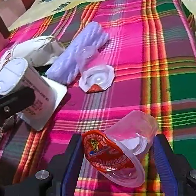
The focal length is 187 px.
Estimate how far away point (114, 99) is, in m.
0.198
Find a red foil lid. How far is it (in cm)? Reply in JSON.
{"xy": [118, 153], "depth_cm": 10.9}
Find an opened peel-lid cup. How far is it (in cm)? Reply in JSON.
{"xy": [97, 77], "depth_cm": 22.6}
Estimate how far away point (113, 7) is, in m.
0.369
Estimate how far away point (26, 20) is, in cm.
81.2
